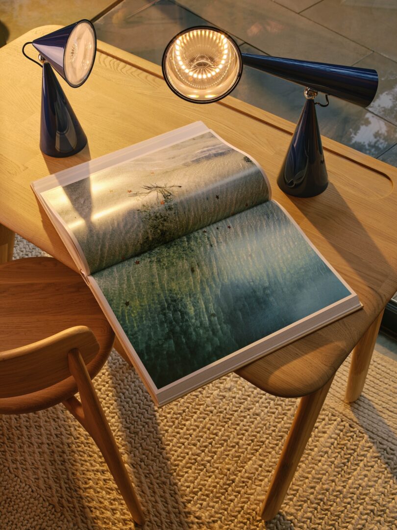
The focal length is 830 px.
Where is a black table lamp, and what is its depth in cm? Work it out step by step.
Pixel: (223, 70)
Edges: (169, 43), (365, 105)
Span in the image = sqrt((365 - 169)^2 + (105 - 43)^2) = 206 px
Physical span: about 39.0 cm
Depth = focal length * physical span / span in the image = 830 * 39.0 / 206 = 157.1 cm
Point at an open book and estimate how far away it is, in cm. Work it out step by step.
Pixel: (190, 257)
Edges: (66, 170), (299, 336)
Span in the image = sqrt((299 - 66)^2 + (336 - 170)^2) = 286 px
Physical span: about 52.5 cm
Depth = focal length * physical span / span in the image = 830 * 52.5 / 286 = 152.4 cm
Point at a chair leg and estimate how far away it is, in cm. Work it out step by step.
Pixel: (100, 432)
Edges: (70, 352), (141, 524)
Span in the image = sqrt((141 - 70)^2 + (524 - 352)^2) = 186 px
Physical span: about 39.3 cm
Depth = focal length * physical span / span in the image = 830 * 39.3 / 186 = 175.4 cm
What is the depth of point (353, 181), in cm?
169.8
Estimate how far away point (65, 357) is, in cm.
146.4
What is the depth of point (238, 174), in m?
1.598
